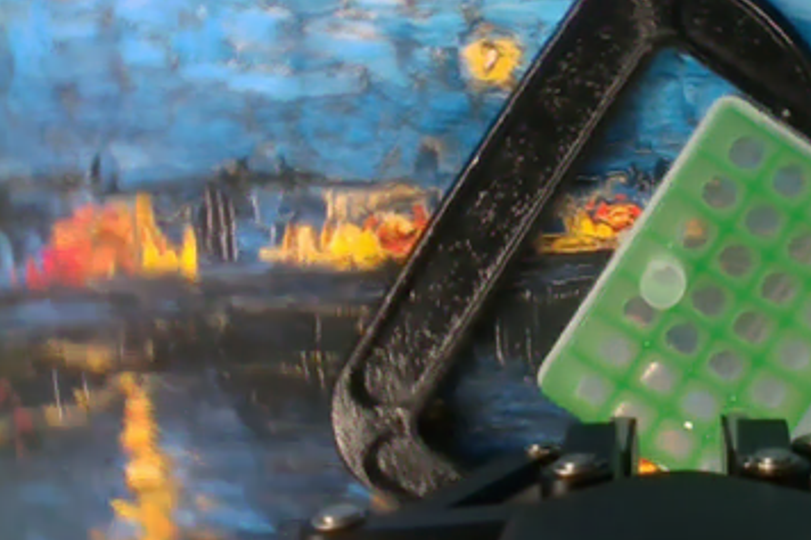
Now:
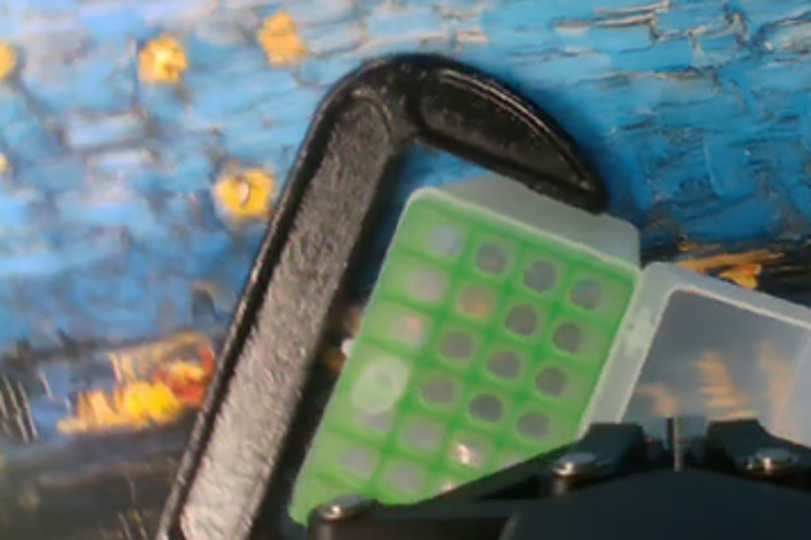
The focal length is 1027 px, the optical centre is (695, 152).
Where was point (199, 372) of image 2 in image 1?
[409, 227]
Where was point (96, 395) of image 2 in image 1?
[304, 229]
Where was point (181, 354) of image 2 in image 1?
[396, 205]
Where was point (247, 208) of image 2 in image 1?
[490, 74]
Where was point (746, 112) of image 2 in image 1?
out of view
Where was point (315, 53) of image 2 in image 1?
out of view
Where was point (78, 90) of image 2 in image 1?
out of view
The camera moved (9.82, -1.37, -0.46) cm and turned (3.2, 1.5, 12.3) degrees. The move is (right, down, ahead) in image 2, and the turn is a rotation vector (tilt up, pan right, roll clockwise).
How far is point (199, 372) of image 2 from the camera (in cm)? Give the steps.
Same point in image 1: (409, 227)
Lens distortion: small
With the camera's turn undone = (409, 227) rotated by (-3.2, -1.5, -12.3) degrees = (407, 348)
Disparity in x = 407 - 199 = 208 px
Pixels from centre = 407 - 695 = -288 px
Depth = (focal length * move right - pixels from centre * move ahead) / disparity = (1027 * 9.82 - (-288) * (-0.46)) / 208 = (10085.14 - 132.48) / 208 = 9952.66 / 208 = 47.8 cm
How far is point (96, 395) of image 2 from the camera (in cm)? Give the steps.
Same point in image 1: (304, 229)
Lens distortion: small
With the camera's turn undone = (304, 229) rotated by (-3.2, -1.5, -12.3) degrees = (302, 374)
Disparity in x = 302 - 96 = 206 px
Pixels from centre = 302 - 695 = -393 px
Depth = (focal length * move right - pixels from centre * move ahead) / disparity = (1027 * 9.82 - (-393) * (-0.46)) / 206 = (10085.14 - 180.78) / 206 = 9904.36 / 206 = 48.1 cm
